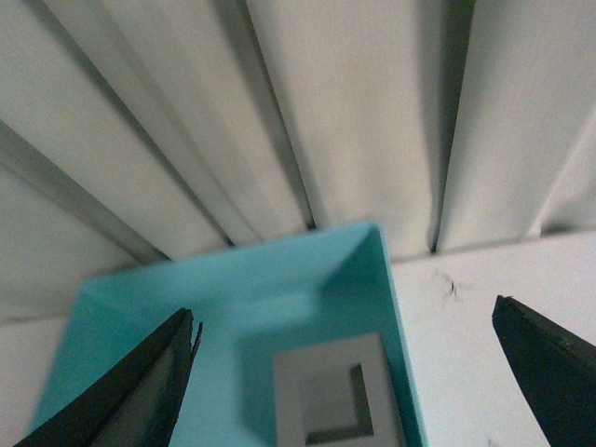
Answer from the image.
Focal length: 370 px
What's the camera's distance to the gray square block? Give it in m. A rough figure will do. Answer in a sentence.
In this image, the depth of the gray square block is roughly 0.28 m.
